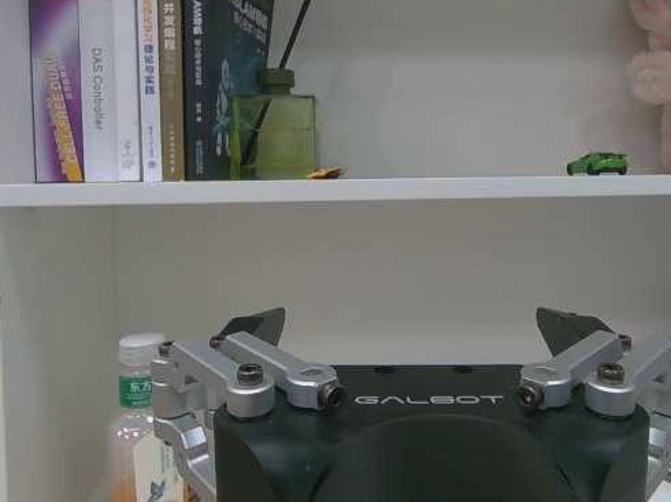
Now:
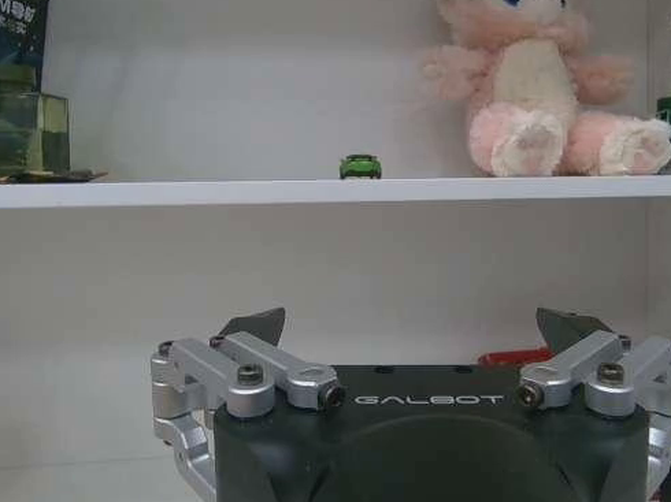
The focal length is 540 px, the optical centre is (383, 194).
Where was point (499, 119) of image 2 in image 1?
out of view
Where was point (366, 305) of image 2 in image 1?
[556, 295]
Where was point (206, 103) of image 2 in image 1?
[413, 104]
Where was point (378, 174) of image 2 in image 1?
[624, 170]
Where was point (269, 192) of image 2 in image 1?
[568, 186]
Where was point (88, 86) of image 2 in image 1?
[305, 89]
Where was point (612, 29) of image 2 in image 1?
out of view
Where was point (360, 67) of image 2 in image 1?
[553, 71]
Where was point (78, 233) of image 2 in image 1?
[295, 227]
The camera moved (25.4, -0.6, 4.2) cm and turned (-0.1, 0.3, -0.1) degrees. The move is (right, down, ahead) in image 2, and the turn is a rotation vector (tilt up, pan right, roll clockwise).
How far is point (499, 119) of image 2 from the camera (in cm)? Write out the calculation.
Match in image 1: out of view, so can't triangulate
Estimated depth ≈ 51.7 cm
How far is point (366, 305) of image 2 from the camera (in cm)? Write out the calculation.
Match in image 1: (556, 295)
Lens distortion: small
With the camera's turn undone = (556, 295) rotated by (0.1, -0.3, 0.1) degrees = (553, 294)
Shift in x = 553 − 366 = 187 px
Pixels from centre = 553 − 383 = 170 px
Depth = (focal length × move right − pixels from centre × move ahead) ÷ shift = (540 × 25.4 − 170 × 4.2) ÷ 187 = (13716 − 714) ÷ 187 = 13002 ÷ 187 = 69.5 cm
